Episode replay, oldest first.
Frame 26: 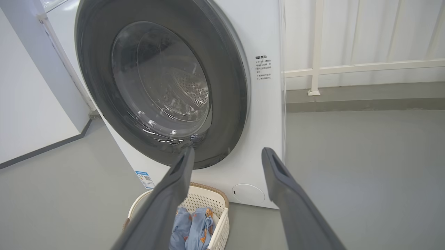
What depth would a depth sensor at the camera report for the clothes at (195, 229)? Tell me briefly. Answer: The camera is separated from the clothes at (195, 229) by 43.3cm.
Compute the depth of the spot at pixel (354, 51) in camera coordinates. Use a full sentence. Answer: The spot at pixel (354, 51) has a depth from the camera of 83.0cm.
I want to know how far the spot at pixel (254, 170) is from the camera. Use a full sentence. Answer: Judging by eye, the spot at pixel (254, 170) is 45.3cm from the camera.
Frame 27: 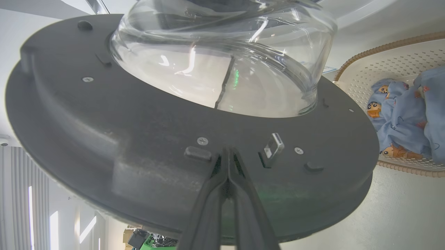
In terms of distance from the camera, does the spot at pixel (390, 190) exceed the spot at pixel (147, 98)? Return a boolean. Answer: true
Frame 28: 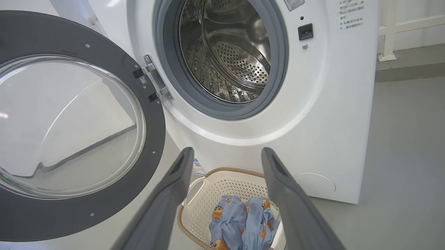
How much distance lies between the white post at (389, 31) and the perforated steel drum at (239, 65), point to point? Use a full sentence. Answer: The vector from the white post at (389, 31) to the perforated steel drum at (239, 65) has a length of 66.7cm.
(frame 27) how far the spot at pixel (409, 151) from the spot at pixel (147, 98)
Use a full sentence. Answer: In the real scene, the spot at pixel (409, 151) and the spot at pixel (147, 98) are separated by 45.1cm, point to point.
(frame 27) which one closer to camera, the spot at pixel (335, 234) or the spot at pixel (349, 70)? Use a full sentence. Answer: Of the spot at pixel (335, 234) and the spot at pixel (349, 70), the shallower in depth is the spot at pixel (349, 70).
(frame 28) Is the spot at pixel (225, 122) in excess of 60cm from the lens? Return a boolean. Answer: false
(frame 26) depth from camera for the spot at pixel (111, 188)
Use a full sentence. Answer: The camera sees the spot at pixel (111, 188) at a depth of 76.5cm.
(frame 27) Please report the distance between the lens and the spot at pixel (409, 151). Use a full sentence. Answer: The spot at pixel (409, 151) lies at roughly 30.2cm from the camera.
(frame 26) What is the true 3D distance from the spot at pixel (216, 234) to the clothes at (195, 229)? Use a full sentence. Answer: A straight line from the spot at pixel (216, 234) to the clothes at (195, 229) would be 9.6cm long.
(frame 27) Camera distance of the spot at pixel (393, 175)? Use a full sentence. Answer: The range from the camera to the spot at pixel (393, 175) is 37.2cm.
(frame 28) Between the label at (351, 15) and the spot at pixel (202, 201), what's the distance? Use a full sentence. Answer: The distance from the label at (351, 15) to the spot at pixel (202, 201) is 52.2cm.
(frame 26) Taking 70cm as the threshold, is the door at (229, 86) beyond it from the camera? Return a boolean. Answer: false
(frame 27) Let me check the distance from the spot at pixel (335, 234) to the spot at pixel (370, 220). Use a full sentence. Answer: Measured point to point, the spot at pixel (335, 234) and the spot at pixel (370, 220) are 12.2cm apart.
